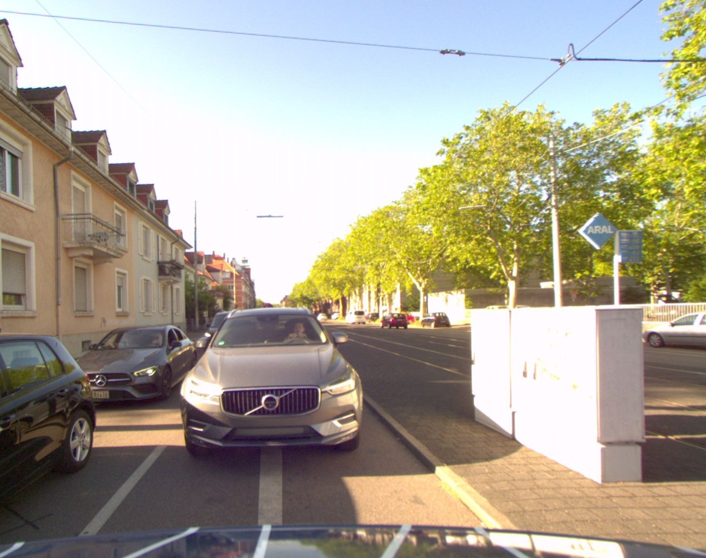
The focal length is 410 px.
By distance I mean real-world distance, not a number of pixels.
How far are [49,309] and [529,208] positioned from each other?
30.4m

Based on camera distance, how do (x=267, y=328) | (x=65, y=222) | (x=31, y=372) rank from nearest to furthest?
(x=31, y=372), (x=267, y=328), (x=65, y=222)

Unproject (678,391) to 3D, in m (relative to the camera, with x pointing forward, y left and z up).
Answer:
(8.49, -5.54, -2.05)

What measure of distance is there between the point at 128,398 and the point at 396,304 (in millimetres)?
68525

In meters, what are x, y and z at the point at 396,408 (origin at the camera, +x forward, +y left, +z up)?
(6.81, -0.64, -2.10)

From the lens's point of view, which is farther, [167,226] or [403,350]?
[167,226]

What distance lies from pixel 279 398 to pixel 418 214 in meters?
33.0

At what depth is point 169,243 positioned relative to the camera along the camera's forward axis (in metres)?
27.5

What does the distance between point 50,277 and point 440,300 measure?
46.0m

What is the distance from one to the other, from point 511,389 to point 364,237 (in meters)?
47.8

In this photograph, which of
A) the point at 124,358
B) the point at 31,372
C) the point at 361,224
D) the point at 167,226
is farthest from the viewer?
the point at 361,224

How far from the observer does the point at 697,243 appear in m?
49.8

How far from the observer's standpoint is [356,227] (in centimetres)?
6313

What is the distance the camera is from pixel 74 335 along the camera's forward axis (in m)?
13.2

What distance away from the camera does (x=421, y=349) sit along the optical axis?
16930mm

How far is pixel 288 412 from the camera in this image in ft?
12.4

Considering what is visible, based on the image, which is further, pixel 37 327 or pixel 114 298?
pixel 114 298

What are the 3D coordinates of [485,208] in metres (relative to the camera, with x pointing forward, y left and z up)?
(29.73, -8.07, 4.40)

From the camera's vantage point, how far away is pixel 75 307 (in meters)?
13.8

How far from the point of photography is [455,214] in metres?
30.8

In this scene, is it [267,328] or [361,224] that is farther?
[361,224]

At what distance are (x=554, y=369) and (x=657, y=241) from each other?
5383cm

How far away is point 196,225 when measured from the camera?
37.0 metres
